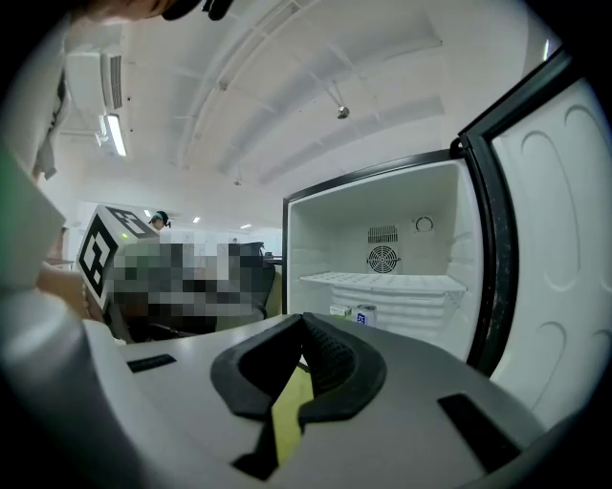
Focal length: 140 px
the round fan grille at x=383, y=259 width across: 8 cm
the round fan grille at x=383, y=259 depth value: 39 cm
